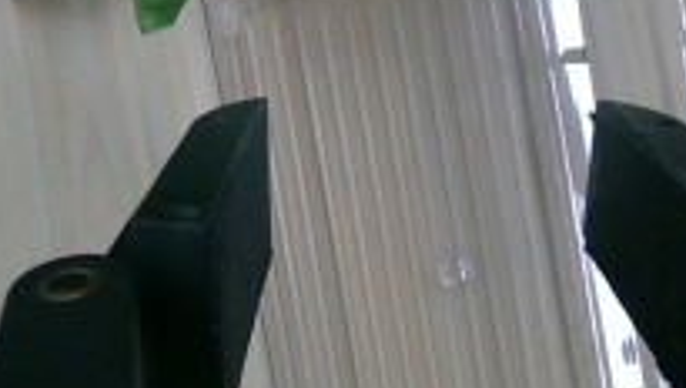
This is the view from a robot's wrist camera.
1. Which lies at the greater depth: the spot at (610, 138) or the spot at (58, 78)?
spot at (58, 78)
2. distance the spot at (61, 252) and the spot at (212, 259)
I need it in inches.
9.9
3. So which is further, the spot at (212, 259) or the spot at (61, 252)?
spot at (61, 252)
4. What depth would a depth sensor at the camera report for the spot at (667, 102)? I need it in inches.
12.2
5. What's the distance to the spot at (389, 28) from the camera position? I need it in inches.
11.9
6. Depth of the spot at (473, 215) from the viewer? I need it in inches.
12.2
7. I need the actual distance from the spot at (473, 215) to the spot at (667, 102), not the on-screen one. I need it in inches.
3.9
